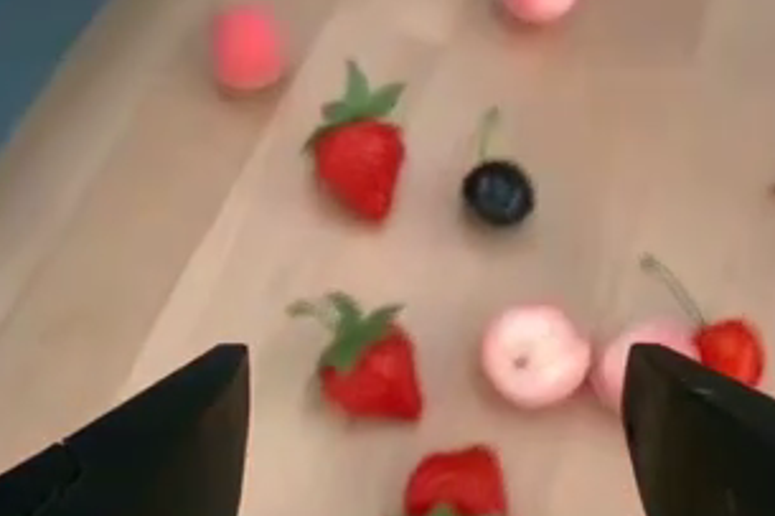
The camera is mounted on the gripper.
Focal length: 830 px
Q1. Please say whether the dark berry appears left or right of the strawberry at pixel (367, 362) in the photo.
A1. Right.

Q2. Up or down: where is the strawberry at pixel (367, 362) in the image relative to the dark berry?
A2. Down.

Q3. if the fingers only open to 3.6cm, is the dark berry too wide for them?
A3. Nope.

